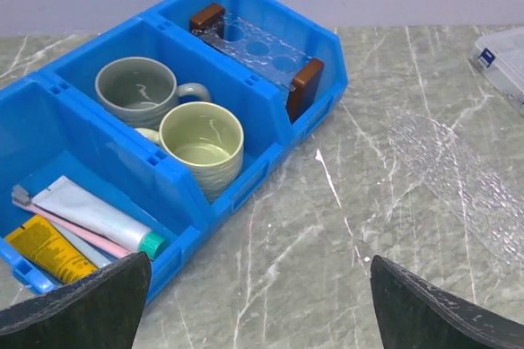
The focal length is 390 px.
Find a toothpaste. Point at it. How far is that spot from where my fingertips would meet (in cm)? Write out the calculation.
Where the fingertips would meet: at (258, 263), depth ≈ 14.9 cm
Toothpaste: at (65, 199), depth ≈ 43.6 cm
Forward = object depth - fingertip depth = 43.6 - 14.9 = 28.7 cm
Right of the fingertips ≈ -23.1 cm
Down from the fingertips ≈ -3.8 cm
Distance = sqrt(forward^2 + right^2 + down^2) = sqrt(28.7^2 + (-23.1)^2 + (-3.8)^2) = 37.0 cm
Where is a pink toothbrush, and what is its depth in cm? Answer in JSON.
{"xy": [20, 196], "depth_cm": 42.5}
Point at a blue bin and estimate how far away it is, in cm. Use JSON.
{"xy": [39, 134], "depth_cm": 43.8}
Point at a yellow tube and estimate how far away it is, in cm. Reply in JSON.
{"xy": [36, 239], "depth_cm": 41.2}
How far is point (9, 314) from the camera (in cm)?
8.7
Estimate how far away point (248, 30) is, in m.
0.56
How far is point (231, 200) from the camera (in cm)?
43.1
